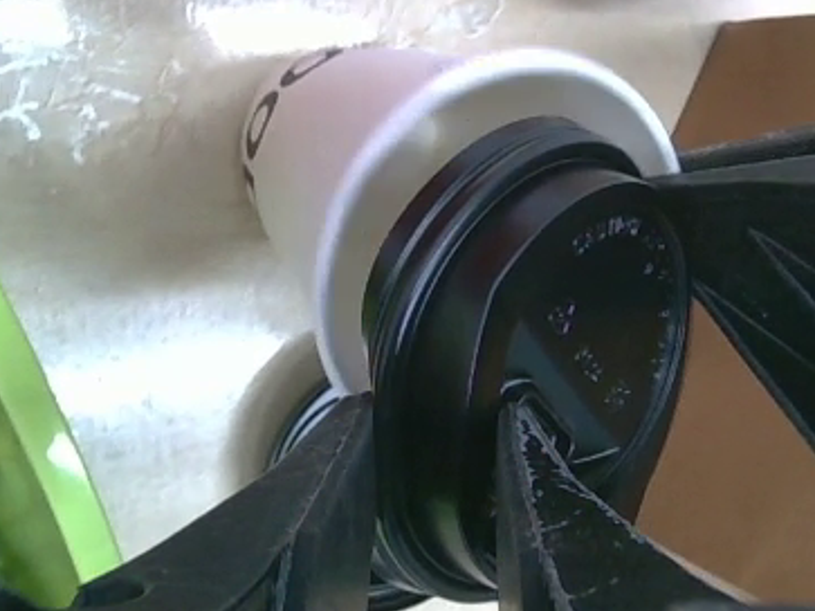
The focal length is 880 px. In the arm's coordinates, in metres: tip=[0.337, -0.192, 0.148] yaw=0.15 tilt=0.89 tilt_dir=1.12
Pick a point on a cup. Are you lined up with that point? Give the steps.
Cup: pixel (382, 147)
Going straight down, the gripper lands at: (435, 416)
Error right in the image ≈ 0.001 m
Error up in the image ≈ 0.044 m
Image right, in the arm's axes = (cos(yaw), sin(yaw)) = (cos(0.15), sin(0.15)) = (0.989, 0.149)
Image up, in the arm's axes = (-sin(yaw), cos(yaw)) = (-0.149, 0.989)
Move = error right × image right + error up × image up = 0.001 × (0.989, 0.149) + 0.044 × (-0.149, 0.989) = (-0.006, 0.044) m
New position = tip + move = (0.337, -0.192) + (-0.006, 0.044) = (0.331, -0.148) m
Distance to move = √((-0.006)² + 0.044²) = 0.044 m
Lined up (within 0.02 m)? 0.044 ≥ 0.02, so no
